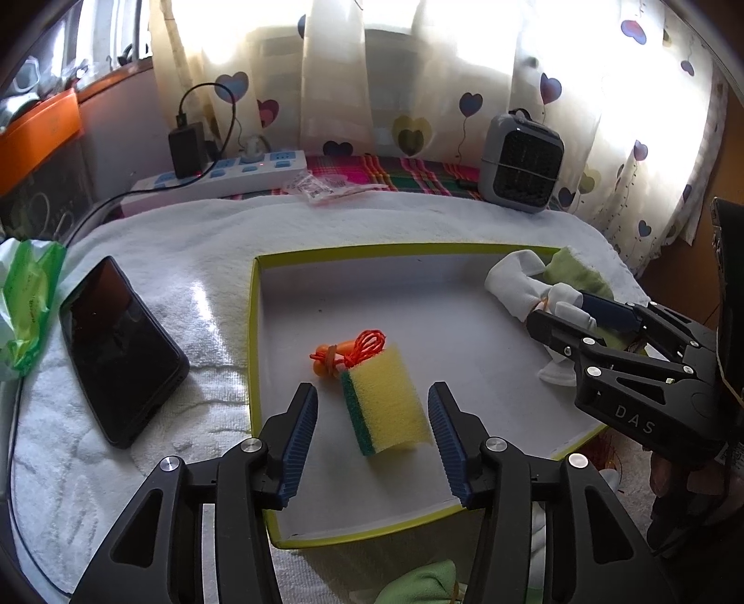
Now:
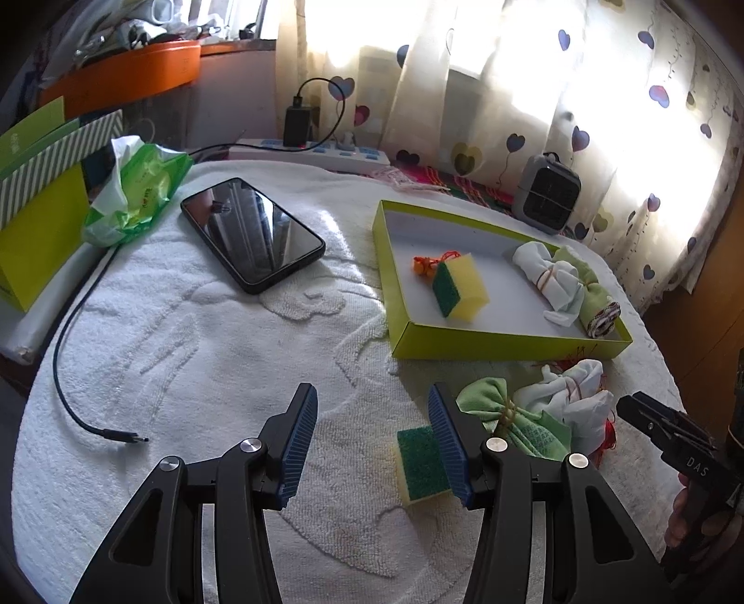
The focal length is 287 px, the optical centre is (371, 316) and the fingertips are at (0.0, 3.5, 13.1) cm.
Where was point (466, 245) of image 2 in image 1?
[412, 279]
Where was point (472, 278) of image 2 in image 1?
[395, 401]
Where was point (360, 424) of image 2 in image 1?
out of view
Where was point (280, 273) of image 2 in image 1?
[138, 421]
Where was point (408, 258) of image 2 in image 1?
[308, 343]
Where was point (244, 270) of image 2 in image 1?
[105, 420]
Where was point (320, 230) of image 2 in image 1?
[189, 322]
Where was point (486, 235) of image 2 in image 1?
[438, 259]
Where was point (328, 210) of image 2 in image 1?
[203, 280]
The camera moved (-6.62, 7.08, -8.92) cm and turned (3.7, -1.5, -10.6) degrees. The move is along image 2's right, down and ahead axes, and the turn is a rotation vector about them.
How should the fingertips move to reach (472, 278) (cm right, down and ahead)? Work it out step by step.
Match in image 1: (395, 401)
Lens distortion: small
With the camera's turn undone = (395, 401) rotated by (-3.7, 1.5, 10.6) degrees = (385, 425)
Disparity in y = 425 − 278 = 147 px
Pixels from centre = 425 − 316 = 109 px
Depth = (focal length × move down − pixels from centre × move ahead) ÷ disparity = (287 × 7.08 − 109 × (-8.92)) ÷ 147 = (2031.96 − (-972.28)) ÷ 147 = 3004.24 ÷ 147 = 20.4 cm
Right of the camera ≈ 7.6 cm
Down from the camera ≈ -2.8 cm
From the fingertips = (right, down, depth) − fingertips = (7.6, -2.8, 20.4) − (0.0, 3.5, 13.1) = (7.6, -6.3, 7.3) cm
Would closing now pinch that exact spot? no
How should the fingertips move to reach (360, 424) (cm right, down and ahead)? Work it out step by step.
Match in image 1: out of view, so can't triangulate
Depth ≈ 15.0 cm
Right of the camera ≈ -0.6 cm
Down from the camera ≈ 6.0 cm
From the fingertips = (right, down, depth) − fingertips = (-0.6, 6.0, 15.0) − (0.0, 3.5, 13.1) = (-0.6, 2.5, 1.9) cm
Would closing now pinch that exact spot? no
